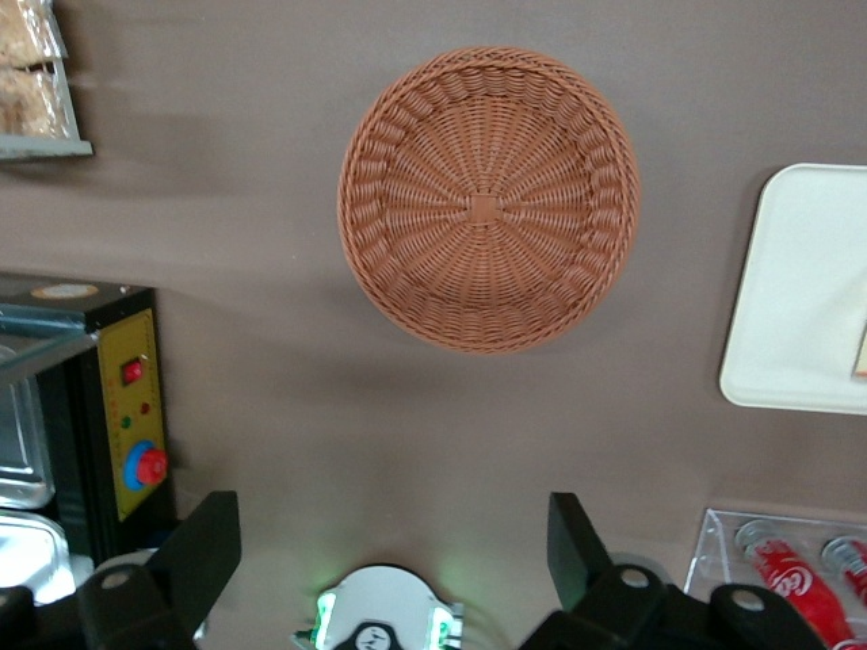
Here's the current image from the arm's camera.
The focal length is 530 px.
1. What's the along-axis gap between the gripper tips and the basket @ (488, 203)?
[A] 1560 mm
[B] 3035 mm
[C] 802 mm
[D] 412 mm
[D]
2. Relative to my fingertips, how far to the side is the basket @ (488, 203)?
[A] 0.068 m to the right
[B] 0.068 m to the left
[A]
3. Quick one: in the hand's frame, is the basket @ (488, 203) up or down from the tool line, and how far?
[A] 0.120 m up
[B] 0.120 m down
[A]
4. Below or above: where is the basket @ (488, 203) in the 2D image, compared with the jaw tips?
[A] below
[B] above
[B]
